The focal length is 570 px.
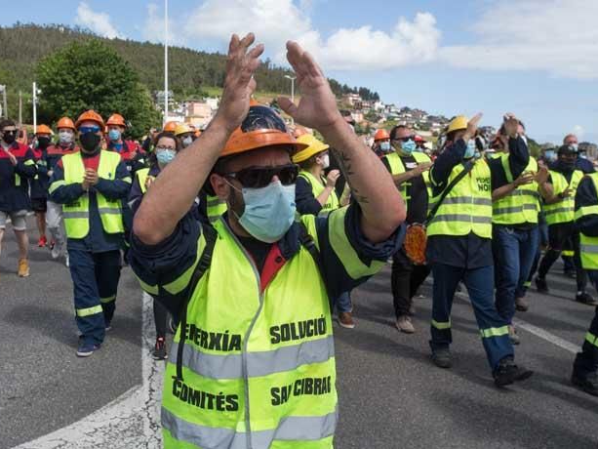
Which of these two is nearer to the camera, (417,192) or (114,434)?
(114,434)

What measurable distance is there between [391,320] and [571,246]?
14.7 feet

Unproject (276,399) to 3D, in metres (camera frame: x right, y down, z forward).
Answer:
(-0.07, 0.53, 1.72)

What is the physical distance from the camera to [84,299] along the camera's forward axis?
514 centimetres

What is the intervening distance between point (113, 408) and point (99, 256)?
182 cm

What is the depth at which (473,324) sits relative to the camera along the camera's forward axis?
6.46 m

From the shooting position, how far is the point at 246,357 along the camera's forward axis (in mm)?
1691

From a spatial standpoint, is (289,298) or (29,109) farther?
(29,109)

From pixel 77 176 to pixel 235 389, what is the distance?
4215 mm

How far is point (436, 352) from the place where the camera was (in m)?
5.08

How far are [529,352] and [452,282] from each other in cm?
125

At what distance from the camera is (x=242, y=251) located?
1.79 m

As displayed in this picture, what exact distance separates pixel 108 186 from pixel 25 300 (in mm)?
2383

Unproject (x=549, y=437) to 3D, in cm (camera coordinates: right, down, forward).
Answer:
(165, 140, 376)

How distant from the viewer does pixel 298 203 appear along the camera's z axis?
5.07 metres

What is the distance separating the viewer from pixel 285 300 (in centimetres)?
175

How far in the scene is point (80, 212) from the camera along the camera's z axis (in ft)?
17.4

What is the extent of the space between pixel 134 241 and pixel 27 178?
7337 millimetres

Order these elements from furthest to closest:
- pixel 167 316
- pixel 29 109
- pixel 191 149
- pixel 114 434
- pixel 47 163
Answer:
pixel 29 109
pixel 47 163
pixel 167 316
pixel 114 434
pixel 191 149

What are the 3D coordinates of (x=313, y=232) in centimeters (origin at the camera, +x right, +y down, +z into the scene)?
(5, 3, 189)

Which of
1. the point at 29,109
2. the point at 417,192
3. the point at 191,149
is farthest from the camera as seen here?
the point at 29,109

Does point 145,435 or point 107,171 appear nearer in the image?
point 145,435

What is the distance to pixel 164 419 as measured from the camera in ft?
6.04
